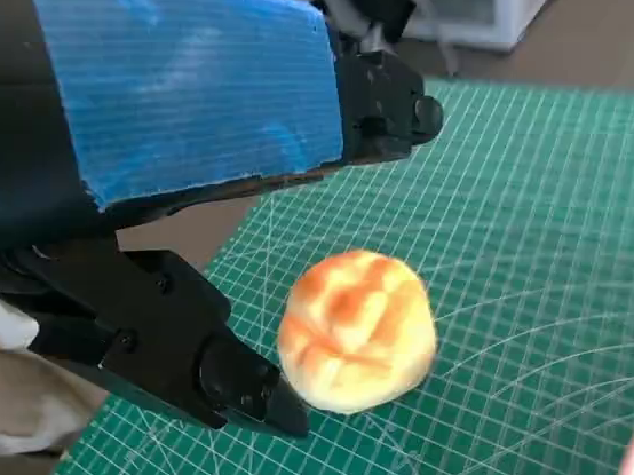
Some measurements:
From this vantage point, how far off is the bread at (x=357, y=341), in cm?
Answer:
around 19.0 cm
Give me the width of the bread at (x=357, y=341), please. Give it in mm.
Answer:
around 71 mm
